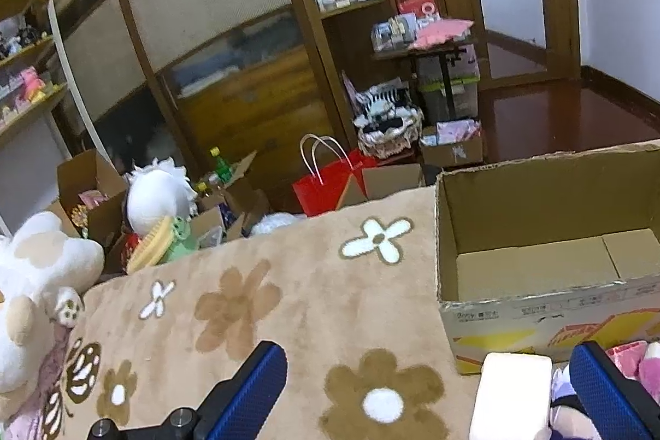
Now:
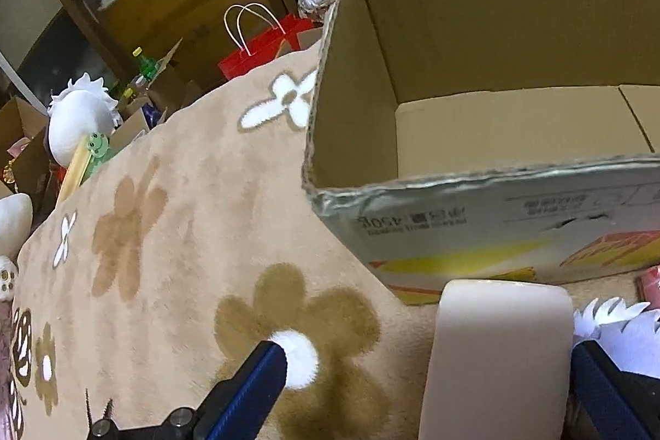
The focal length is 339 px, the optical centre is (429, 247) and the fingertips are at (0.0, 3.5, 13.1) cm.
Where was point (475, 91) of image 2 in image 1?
[507, 246]
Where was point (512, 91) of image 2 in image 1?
[531, 246]
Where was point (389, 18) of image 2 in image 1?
[458, 204]
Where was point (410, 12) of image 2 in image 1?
[470, 201]
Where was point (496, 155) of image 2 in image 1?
[522, 285]
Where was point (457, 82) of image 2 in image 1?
[496, 241]
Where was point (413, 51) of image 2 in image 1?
[470, 223]
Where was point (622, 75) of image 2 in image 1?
[602, 228]
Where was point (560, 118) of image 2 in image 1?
[560, 262]
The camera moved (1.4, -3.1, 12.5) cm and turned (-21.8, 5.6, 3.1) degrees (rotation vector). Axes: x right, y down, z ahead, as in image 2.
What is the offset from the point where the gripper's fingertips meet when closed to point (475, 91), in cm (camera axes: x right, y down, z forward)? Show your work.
Same point in image 1: (507, 246)
Lens distortion: too large to triangulate
Depth ≈ 21.1 cm
Right of the camera ≈ 3.1 cm
Down from the camera ≈ -10.6 cm
Offset = (right, down, depth) − fingertips = (3.1, -10.6, 21.1) − (0.0, 3.5, 13.1) = (3.1, -14.1, 8.0) cm
Would closing now pinch that exact spot? no
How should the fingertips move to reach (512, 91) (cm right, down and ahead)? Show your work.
Same point in image 1: (531, 246)
Lens distortion: too large to triangulate
Depth ≈ 21.0 cm
Right of the camera ≈ 5.8 cm
Down from the camera ≈ -10.8 cm
Offset = (right, down, depth) − fingertips = (5.8, -10.8, 21.0) − (0.0, 3.5, 13.1) = (5.8, -14.3, 7.9) cm
Would closing now pinch that exact spot? no
